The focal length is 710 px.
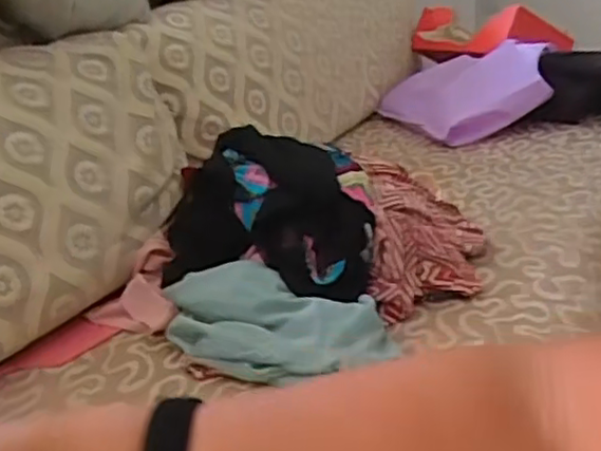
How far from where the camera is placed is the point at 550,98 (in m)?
1.128

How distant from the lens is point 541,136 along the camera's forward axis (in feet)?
3.677

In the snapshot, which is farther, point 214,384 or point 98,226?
point 98,226

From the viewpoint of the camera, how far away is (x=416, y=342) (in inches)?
28.07

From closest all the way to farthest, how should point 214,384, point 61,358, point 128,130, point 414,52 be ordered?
point 214,384
point 61,358
point 128,130
point 414,52

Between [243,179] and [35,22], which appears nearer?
[243,179]

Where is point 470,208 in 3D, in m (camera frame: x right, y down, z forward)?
(0.230, -0.023, 0.965)

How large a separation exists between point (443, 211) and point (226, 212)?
10.56 inches

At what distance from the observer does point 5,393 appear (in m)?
0.703

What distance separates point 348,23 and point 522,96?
304mm

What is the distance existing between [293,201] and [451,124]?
0.468m

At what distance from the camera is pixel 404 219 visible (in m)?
0.803

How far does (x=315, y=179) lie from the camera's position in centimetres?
77.3

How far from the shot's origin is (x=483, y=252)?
88.3 centimetres

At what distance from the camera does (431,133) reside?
1.155 metres

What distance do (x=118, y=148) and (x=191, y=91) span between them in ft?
0.616

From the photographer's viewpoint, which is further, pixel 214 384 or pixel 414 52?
pixel 414 52

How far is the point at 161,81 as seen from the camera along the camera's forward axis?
3.251 ft

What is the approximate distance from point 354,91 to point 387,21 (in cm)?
13.2

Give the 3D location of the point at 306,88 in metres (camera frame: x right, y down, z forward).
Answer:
(0.010, -0.223, 1.145)

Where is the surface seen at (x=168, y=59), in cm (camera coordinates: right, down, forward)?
(-18.8, -23.7, 99.7)

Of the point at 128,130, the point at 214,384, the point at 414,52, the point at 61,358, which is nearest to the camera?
the point at 214,384

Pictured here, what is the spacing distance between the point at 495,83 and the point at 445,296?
1.665 feet
